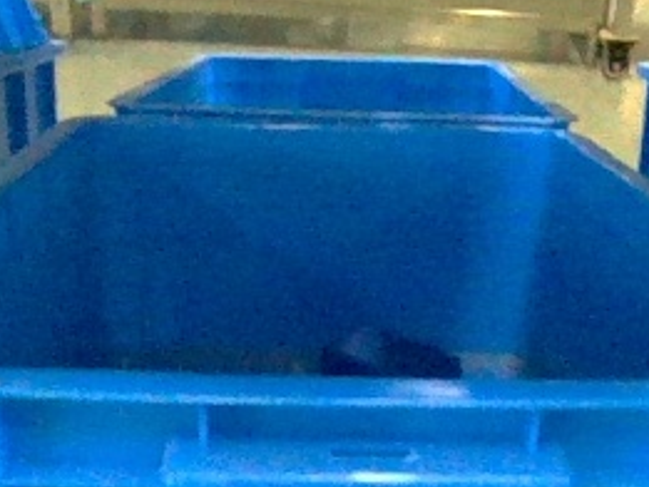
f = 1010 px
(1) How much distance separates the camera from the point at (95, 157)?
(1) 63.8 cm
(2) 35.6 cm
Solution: (1)
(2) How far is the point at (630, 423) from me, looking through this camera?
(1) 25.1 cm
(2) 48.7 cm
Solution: (1)
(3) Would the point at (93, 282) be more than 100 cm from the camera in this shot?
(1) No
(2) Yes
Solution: (1)
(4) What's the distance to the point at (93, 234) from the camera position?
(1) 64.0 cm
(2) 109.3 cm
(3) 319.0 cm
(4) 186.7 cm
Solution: (1)
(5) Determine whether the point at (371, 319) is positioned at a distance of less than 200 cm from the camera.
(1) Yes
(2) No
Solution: (1)
